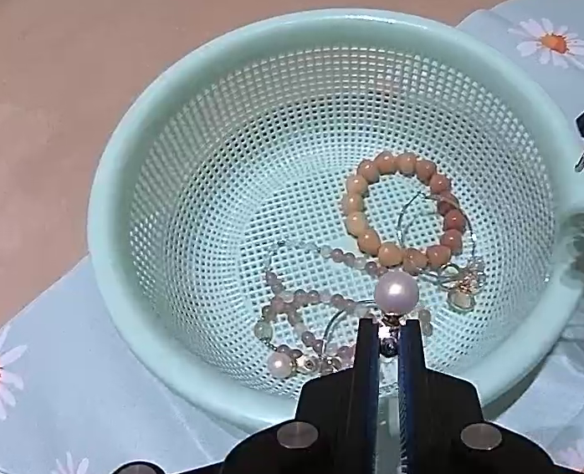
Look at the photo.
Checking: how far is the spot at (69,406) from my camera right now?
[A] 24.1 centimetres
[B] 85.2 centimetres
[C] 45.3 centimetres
A
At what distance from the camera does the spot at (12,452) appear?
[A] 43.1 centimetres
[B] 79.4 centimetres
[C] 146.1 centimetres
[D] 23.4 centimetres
D
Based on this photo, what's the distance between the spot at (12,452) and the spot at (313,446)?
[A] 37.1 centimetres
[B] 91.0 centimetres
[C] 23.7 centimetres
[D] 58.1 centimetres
C
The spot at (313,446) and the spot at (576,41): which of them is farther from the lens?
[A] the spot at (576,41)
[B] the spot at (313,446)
A
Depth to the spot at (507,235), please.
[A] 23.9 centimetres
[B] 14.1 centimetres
A
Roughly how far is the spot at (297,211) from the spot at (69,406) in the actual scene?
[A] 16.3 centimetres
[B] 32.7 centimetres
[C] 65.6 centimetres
A
